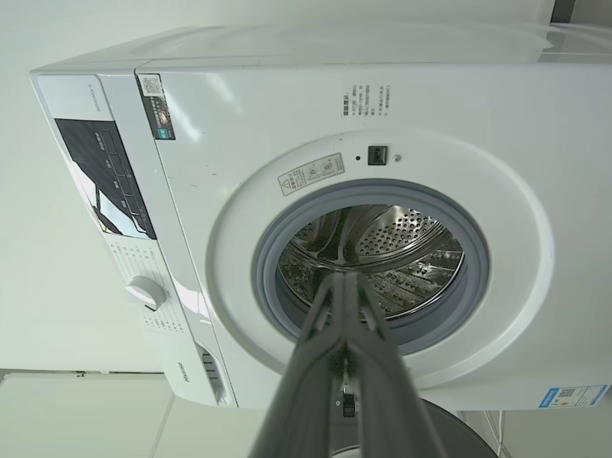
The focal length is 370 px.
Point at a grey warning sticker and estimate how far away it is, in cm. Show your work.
Position in the image: (324, 168)
Edges: (280, 185), (342, 161)
Size in the image = sqrt((342 - 280)**2 + (185 - 161)**2) = 66 px
Actual size ~ 8.1 cm
Depth = focal length * actual size / size in the image = 370 * 8.1 / 66 = 45.4 cm
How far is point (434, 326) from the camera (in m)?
0.629
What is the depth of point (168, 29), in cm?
85.6
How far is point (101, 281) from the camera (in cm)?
132.2
